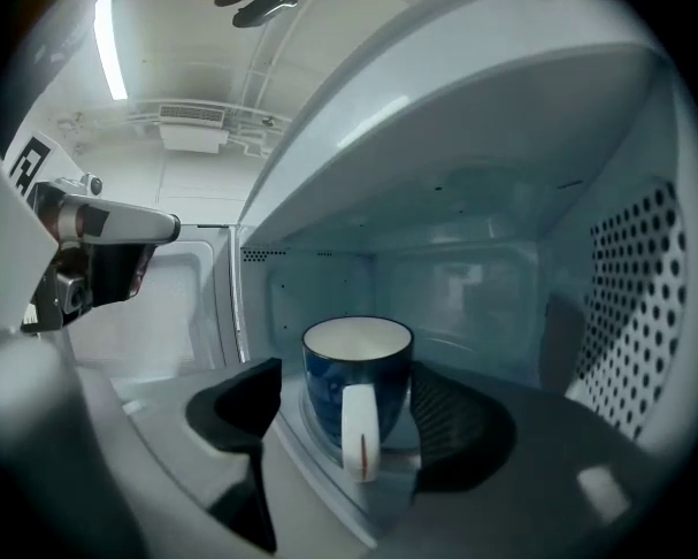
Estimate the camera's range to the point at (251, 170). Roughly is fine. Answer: Roughly 261 centimeters
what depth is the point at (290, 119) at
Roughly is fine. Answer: Roughly 181 centimeters
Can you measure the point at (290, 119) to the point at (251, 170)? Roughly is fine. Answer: Roughly 129 centimeters
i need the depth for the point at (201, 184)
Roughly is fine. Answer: Roughly 211 centimeters
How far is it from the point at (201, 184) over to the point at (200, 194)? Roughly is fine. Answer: Roughly 19 centimeters
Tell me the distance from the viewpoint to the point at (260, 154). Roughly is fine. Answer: Roughly 229 centimeters
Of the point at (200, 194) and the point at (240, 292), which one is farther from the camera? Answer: The point at (200, 194)
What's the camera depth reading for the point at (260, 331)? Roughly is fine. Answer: Roughly 24 centimeters
